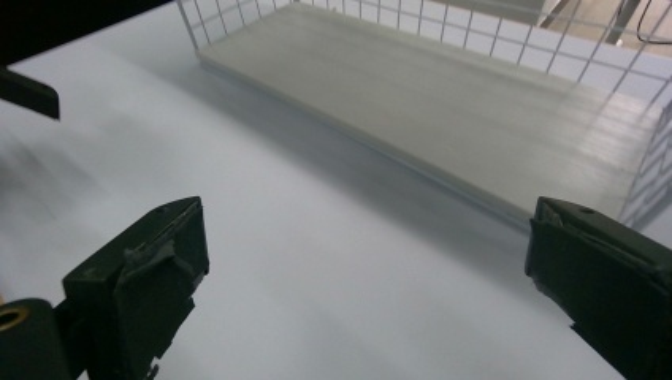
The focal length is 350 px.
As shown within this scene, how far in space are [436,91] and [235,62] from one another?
0.646 feet

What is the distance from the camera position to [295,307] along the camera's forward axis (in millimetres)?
193

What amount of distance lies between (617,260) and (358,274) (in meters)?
0.147

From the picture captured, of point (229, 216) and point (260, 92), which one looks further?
point (260, 92)

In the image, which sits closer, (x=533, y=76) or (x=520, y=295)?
(x=520, y=295)

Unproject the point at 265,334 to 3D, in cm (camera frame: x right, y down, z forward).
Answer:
(-3.7, 7.7, 18.4)

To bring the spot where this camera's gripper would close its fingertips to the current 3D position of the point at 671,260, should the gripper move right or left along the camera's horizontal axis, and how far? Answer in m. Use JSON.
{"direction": "right", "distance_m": 0.053}

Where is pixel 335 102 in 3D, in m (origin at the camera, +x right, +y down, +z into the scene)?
(0.001, -0.073, 0.284)

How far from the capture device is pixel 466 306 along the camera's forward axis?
185 millimetres

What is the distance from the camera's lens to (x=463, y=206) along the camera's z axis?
0.226 m

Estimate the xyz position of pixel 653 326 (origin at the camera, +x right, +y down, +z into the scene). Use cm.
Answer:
(5.6, 2.4, 6.0)

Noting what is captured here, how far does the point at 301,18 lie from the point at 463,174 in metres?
0.281

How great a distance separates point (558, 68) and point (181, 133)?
0.345m

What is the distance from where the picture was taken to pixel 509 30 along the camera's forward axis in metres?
0.368

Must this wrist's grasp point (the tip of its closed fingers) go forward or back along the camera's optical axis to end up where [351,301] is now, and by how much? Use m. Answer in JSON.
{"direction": "forward", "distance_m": 0.080}

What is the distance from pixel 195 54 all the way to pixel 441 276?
1.166 feet

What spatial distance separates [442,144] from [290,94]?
5.38 inches

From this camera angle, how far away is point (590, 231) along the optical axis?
73 mm

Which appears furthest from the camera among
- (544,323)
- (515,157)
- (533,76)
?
(533,76)

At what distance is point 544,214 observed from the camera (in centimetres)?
8.5

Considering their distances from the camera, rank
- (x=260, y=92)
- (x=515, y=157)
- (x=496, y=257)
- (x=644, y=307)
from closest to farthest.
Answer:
(x=644, y=307) < (x=496, y=257) < (x=515, y=157) < (x=260, y=92)

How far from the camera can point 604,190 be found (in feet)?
0.680

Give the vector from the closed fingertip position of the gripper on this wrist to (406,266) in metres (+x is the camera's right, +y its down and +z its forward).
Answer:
(0.033, 0.037, 0.091)

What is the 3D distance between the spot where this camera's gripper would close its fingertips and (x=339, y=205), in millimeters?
124

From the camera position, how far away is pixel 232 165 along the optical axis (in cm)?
27.0

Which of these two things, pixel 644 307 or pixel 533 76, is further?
pixel 533 76

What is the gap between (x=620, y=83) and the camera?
265mm
